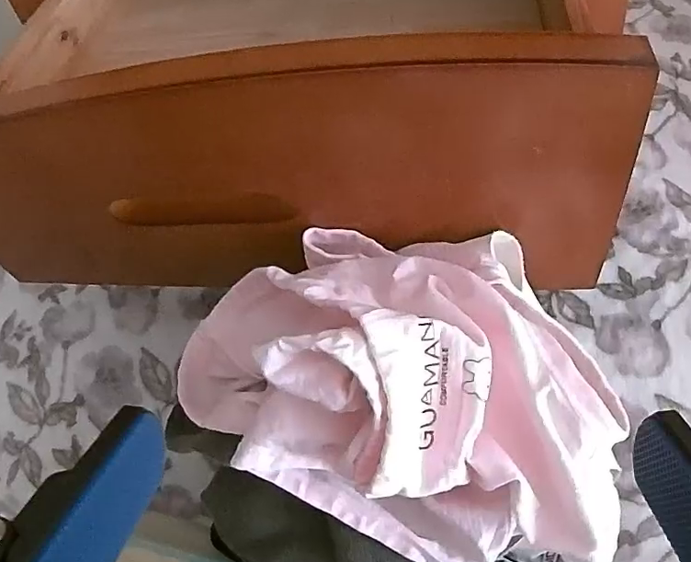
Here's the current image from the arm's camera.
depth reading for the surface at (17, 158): 239 millimeters
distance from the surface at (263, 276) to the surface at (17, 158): 138 millimeters
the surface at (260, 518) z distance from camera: 243 millimeters
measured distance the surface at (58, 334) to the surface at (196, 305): 150 millimeters
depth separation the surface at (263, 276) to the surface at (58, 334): 237 millimeters
